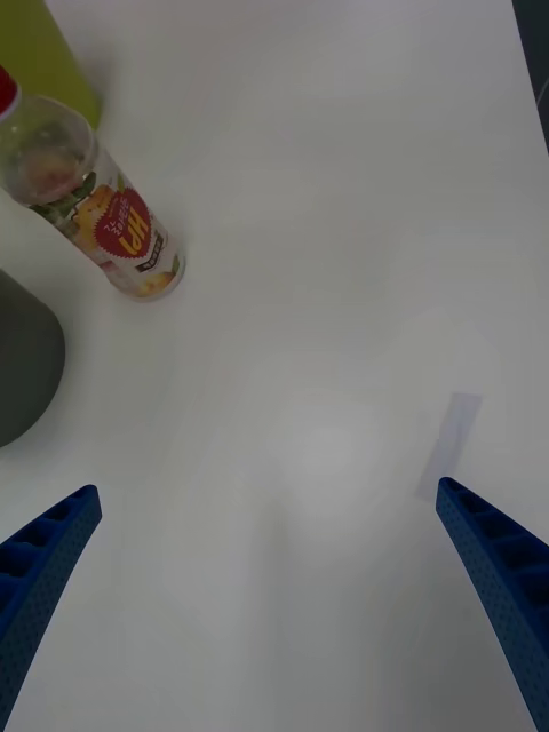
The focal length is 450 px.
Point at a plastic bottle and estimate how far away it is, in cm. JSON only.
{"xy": [98, 206], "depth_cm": 29.3}
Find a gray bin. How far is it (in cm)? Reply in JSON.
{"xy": [25, 367], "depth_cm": 35.2}
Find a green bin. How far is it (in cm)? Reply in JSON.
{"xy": [52, 64], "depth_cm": 41.1}
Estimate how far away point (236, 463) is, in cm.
34.4
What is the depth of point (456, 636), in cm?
28.4
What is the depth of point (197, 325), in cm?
38.4
